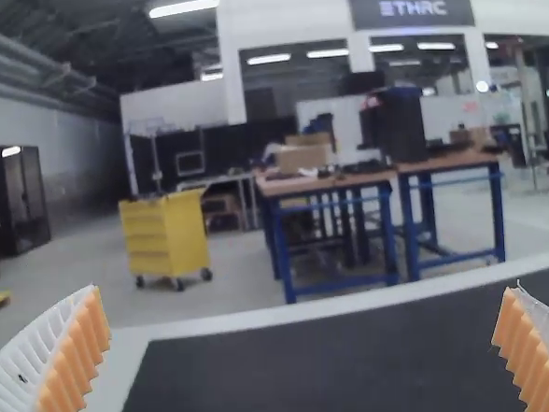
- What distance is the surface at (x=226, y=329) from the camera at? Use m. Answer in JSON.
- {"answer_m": 1.02}
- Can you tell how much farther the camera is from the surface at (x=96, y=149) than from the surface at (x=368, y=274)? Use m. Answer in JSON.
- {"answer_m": 6.22}
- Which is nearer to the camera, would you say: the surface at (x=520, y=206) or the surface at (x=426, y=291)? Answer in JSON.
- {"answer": "surface at (x=426, y=291)"}
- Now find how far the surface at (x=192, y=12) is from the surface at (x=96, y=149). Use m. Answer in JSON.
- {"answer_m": 3.70}
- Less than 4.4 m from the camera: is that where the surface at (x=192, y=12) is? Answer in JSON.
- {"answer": false}
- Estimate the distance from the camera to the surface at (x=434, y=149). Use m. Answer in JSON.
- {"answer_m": 3.46}
